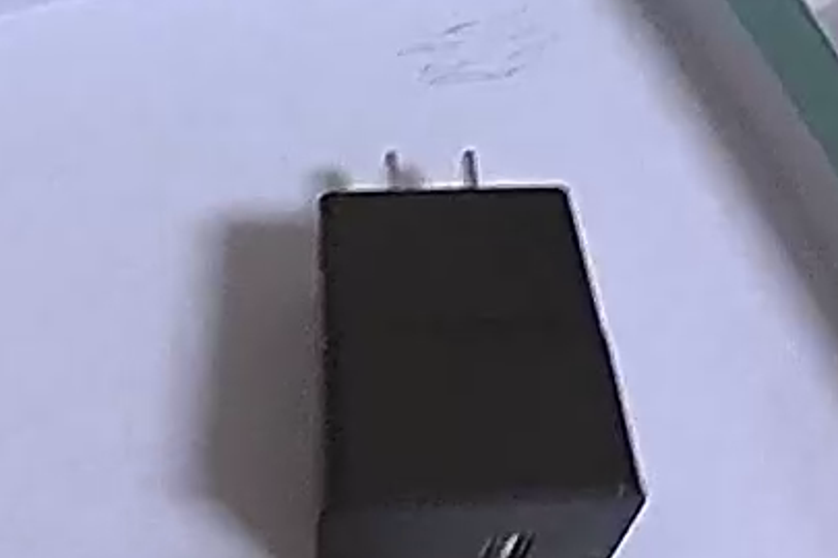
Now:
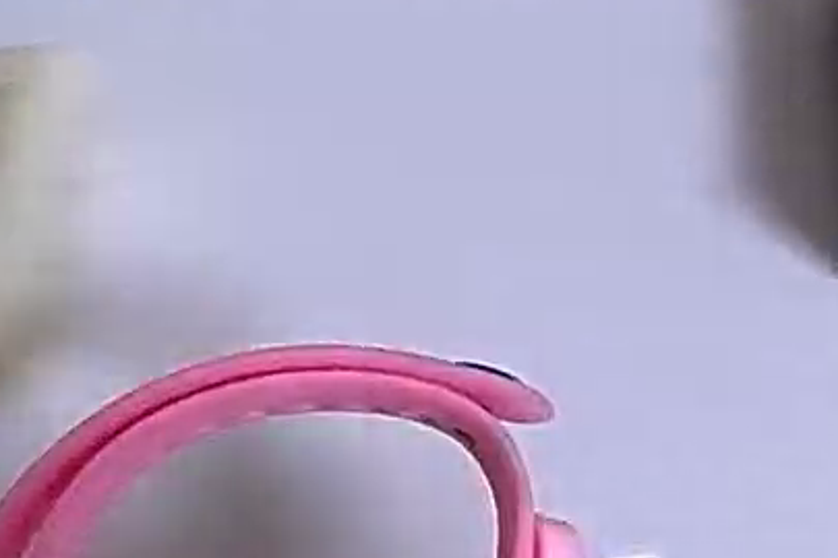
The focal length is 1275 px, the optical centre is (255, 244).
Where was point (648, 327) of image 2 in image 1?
out of view
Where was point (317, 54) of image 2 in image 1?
out of view
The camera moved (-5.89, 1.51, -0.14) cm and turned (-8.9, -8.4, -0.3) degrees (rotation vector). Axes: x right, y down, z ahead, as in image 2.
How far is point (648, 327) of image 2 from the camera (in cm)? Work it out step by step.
Match in image 1: out of view, so can't triangulate
Depth by eye ≈ 18.4 cm
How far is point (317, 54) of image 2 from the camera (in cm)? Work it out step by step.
Match in image 1: out of view, so can't triangulate
Depth by eye ≈ 21.1 cm
